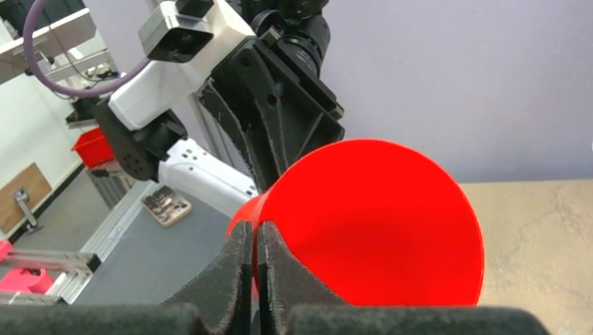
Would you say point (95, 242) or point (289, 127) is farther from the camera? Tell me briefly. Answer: Of point (95, 242) and point (289, 127), the camera is farther from point (95, 242).
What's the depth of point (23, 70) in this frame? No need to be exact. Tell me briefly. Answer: The depth of point (23, 70) is 1.08 m.
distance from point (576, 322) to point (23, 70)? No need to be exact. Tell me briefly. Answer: From point (576, 322) to point (23, 70) it is 1.26 m.
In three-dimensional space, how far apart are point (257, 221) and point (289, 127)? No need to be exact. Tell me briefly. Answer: The distance of point (257, 221) from point (289, 127) is about 0.18 m.
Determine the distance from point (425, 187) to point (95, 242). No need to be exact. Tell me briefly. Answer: Point (425, 187) and point (95, 242) sit about 0.89 m from each other.
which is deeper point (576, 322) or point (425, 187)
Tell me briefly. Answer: Ranking point (576, 322) and point (425, 187) by depth, the farther comes out as point (576, 322).
